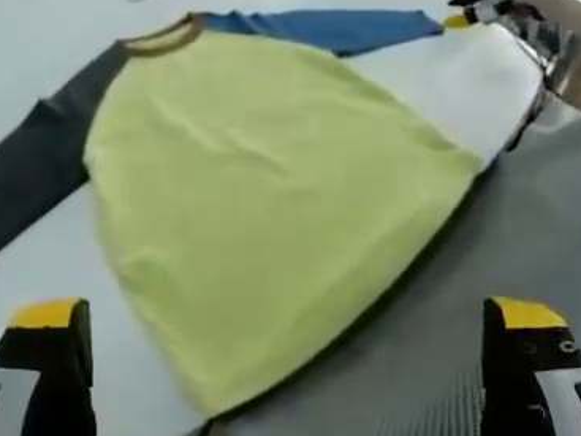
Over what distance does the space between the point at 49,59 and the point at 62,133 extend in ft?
0.575

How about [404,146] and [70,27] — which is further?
[70,27]

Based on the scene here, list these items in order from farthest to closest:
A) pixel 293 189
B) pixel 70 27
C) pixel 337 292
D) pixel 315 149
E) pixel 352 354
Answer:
1. pixel 70 27
2. pixel 315 149
3. pixel 293 189
4. pixel 337 292
5. pixel 352 354

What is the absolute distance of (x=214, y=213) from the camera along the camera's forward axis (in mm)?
284

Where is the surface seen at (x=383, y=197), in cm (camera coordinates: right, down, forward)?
(9.0, -1.8, 31.7)

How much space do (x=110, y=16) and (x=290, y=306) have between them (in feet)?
1.697

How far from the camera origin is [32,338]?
0.232 ft

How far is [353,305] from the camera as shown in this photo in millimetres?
261

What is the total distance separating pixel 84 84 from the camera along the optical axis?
0.336m

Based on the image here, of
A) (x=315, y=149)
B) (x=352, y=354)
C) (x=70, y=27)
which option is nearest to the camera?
(x=352, y=354)

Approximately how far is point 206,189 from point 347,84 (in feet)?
0.743

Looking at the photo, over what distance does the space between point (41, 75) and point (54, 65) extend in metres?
0.024

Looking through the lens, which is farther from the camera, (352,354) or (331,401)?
(352,354)

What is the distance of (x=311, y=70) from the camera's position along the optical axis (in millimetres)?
397

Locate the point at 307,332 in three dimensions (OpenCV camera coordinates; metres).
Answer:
(0.013, 0.088, 0.247)

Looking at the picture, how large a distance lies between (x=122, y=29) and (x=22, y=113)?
0.206 metres

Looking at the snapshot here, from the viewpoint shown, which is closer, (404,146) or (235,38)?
(404,146)

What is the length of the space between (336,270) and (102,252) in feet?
0.643

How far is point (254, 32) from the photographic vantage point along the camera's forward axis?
1.392 feet

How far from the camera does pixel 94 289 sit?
0.235m

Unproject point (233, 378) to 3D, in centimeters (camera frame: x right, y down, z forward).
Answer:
(-3.9, 11.6, 22.0)

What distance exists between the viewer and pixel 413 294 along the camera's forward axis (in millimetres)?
274

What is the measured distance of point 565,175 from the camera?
1.076ft
